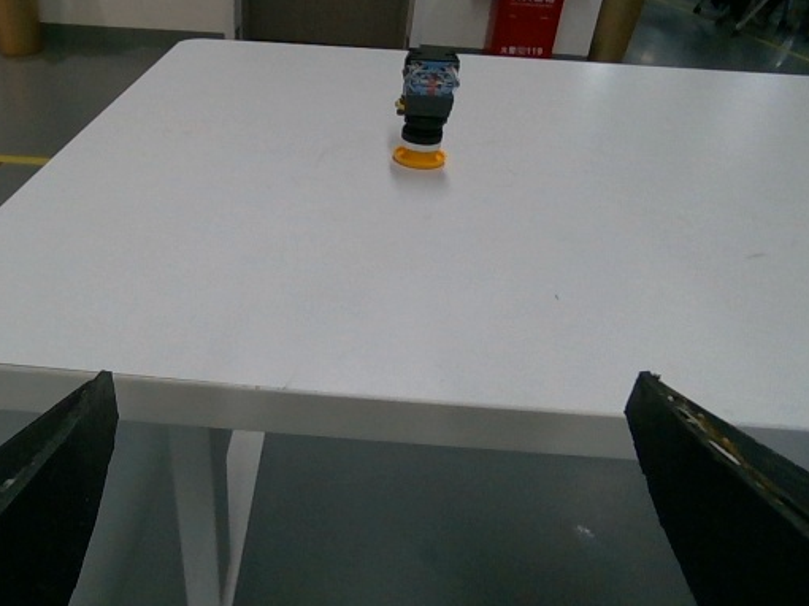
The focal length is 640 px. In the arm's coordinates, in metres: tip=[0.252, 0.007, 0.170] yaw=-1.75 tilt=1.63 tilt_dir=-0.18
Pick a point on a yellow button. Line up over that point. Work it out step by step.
Yellow button: at (425, 110)
Where the gripper would land: below the picture
Error right in the picture ≈ 0.076 m
Error up in the picture ≈ 0.371 m
Picture right, in the arm's axes = (cos(yaw), sin(yaw)) = (cos(-1.75), sin(-1.75)) = (-0.178, -0.984)
Picture up, in the arm's axes = (-sin(yaw), cos(yaw)) = (0.984, -0.178)
Move = error right × picture right + error up × picture up = 0.076 × (-0.178, -0.984) + 0.371 × (0.984, -0.178) = (0.352, -0.141) m
Goal = tip + move = (0.252, 0.007) + (0.352, -0.141) = (0.604, -0.134) m
Length of the move = √(0.352² + (-0.141)²) = 0.379 m
Lined up before the move (within 0.02 m)? 0.379 ≥ 0.02, so no
